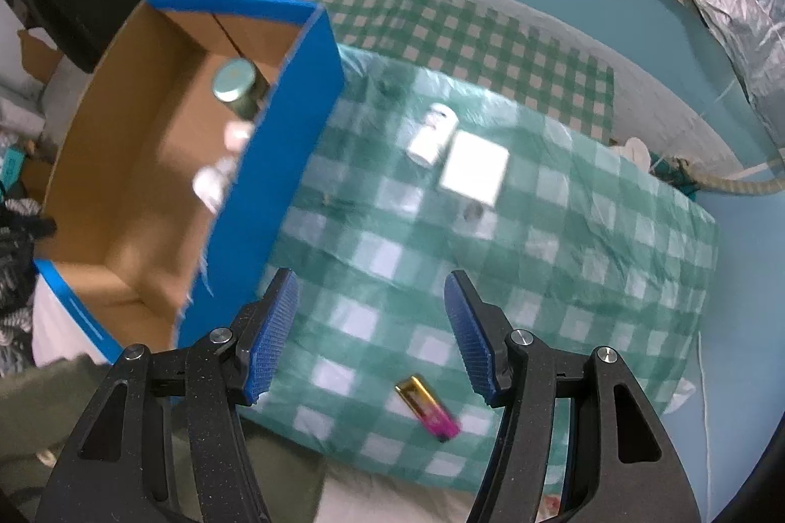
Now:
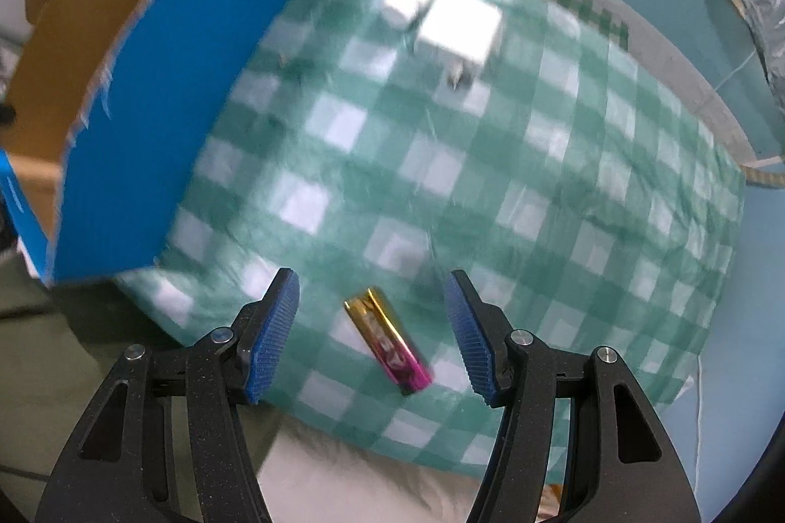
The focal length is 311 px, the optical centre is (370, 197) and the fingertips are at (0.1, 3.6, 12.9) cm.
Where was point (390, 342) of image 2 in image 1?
[429, 409]
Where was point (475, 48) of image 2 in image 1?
[486, 192]
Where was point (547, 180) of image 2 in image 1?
[541, 280]
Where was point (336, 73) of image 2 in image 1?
[374, 212]
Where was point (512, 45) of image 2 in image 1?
[515, 168]
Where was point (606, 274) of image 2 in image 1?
[587, 340]
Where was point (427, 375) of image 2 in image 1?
[457, 427]
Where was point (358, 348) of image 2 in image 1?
[406, 414]
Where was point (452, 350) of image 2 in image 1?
[474, 408]
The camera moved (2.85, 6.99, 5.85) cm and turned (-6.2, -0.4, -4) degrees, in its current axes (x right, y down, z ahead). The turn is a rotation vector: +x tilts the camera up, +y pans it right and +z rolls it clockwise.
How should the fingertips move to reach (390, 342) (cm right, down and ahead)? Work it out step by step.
Match in image 1: (429, 409)
Lens distortion: too large to triangulate
Depth by eye ~ 17.7 cm
Right of the camera ~ 1.2 cm
Down from the camera ~ 9.0 cm
From the fingertips = (right, down, depth) - fingertips = (1.2, 9.0, 17.7) - (0.1, 3.6, 12.9) = (1.1, 5.4, 4.8) cm
Between the fingers? no
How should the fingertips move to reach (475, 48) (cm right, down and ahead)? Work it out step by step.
Match in image 1: (486, 192)
Lens distortion: too large to triangulate
Depth by eye ~ 17.0 cm
Right of the camera ~ 6.5 cm
Down from the camera ~ -9.3 cm
From the fingertips = (right, down, depth) - fingertips = (6.5, -9.3, 17.0) - (0.1, 3.6, 12.9) = (6.4, -12.9, 4.1) cm
Between the fingers? no
